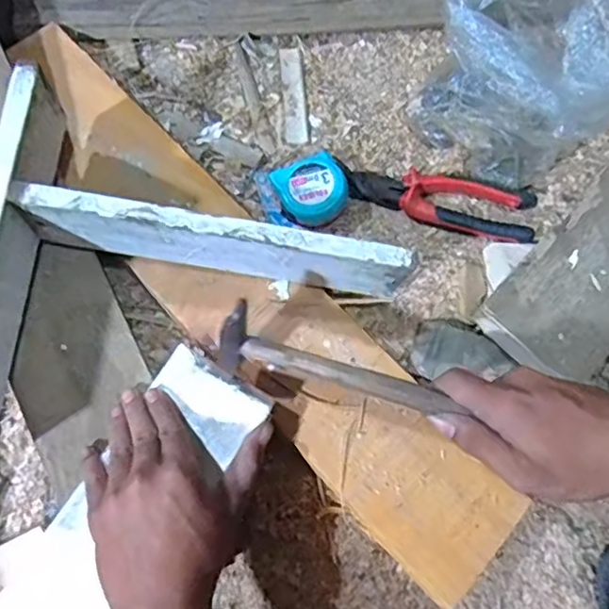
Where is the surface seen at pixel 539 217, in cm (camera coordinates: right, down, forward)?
(20.6, -7.6, 51.7)

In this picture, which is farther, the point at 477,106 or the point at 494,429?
the point at 477,106

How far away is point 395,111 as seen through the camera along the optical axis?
564 millimetres

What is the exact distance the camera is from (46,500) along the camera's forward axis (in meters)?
0.457

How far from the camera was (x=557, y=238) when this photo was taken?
0.487m

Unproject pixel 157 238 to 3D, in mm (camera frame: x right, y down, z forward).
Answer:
(-101, -46, 409)

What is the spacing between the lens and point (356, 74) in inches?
22.83

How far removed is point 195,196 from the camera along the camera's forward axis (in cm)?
49.6

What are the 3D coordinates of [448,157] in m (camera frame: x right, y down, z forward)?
(0.131, -0.134, 0.541)

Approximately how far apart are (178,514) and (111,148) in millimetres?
314

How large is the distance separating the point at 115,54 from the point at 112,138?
0.368 ft

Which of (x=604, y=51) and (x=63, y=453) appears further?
(x=604, y=51)

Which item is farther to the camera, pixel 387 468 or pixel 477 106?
pixel 477 106

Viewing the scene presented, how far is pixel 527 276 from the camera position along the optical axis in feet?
1.554

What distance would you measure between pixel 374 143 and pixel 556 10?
8.08 inches

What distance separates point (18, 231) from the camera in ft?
1.337

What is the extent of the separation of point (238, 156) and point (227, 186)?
0.031 meters

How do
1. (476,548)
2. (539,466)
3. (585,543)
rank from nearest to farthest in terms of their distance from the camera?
(539,466) < (476,548) < (585,543)

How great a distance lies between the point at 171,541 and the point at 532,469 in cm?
21.7

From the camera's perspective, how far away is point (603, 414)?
33.9cm

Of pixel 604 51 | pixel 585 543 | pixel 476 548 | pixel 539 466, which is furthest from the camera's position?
pixel 604 51

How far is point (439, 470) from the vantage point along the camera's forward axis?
437mm

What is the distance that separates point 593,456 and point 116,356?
331 millimetres
